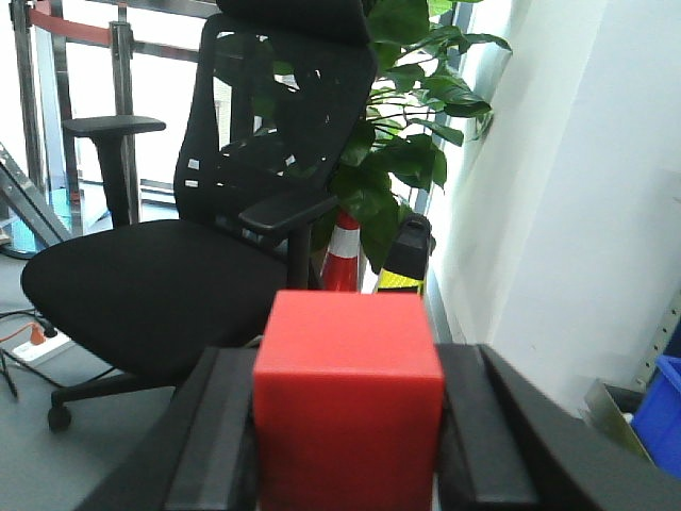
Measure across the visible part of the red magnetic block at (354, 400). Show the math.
Actual size ≈ 2.9 cm
Edges: (253, 400), (441, 400)
Apparent size = 441 − 253 = 188 px
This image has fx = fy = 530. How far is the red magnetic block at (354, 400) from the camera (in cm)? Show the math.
Depth = focal length × actual size / apparent size = 530 × 2.9 / 188 = 8.2 cm
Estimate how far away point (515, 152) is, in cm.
135.3
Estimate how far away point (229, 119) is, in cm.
136.9
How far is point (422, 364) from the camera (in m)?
0.082
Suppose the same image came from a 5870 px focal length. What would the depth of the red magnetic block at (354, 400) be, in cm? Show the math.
Depth = focal length × actual size / apparent size = 5870 × 2.9 / 188 = 90.5 cm
